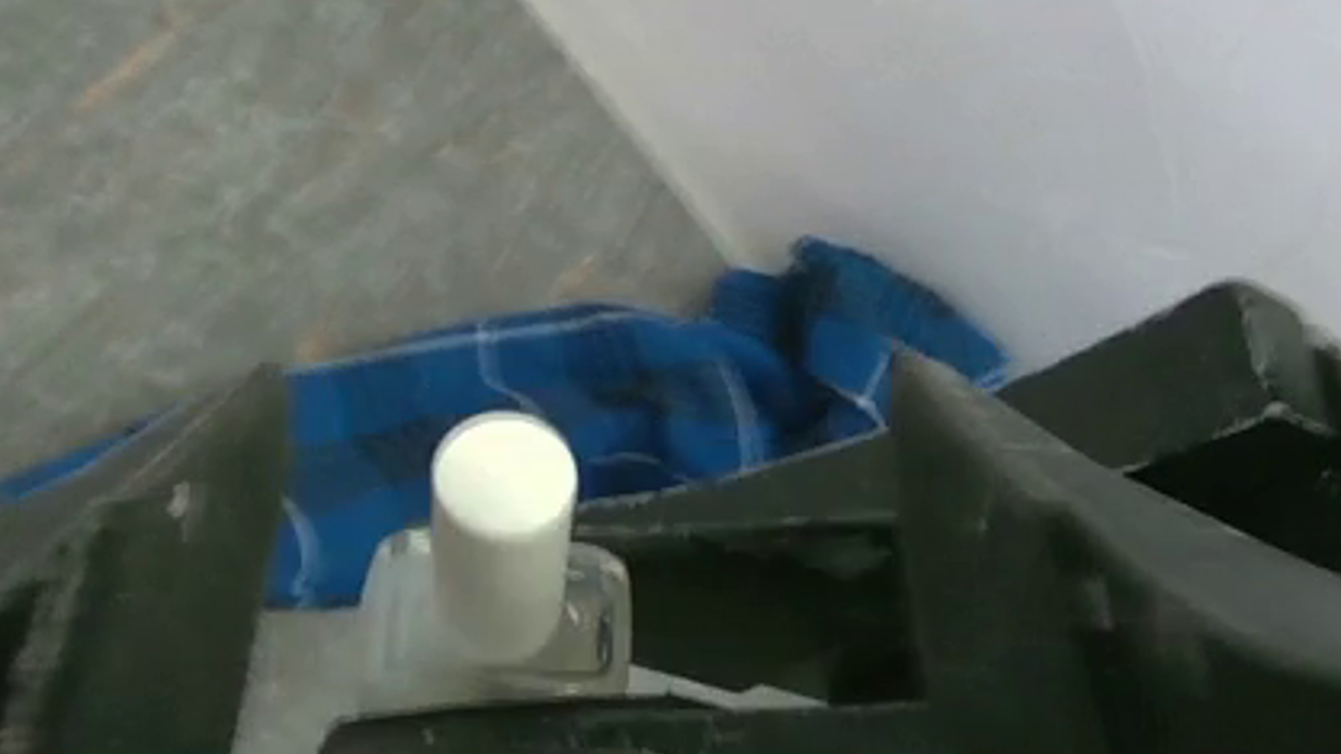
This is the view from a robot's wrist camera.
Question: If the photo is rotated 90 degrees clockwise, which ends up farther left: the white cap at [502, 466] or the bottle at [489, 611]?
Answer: the bottle

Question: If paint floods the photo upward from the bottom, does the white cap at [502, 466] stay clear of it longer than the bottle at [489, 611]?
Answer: yes

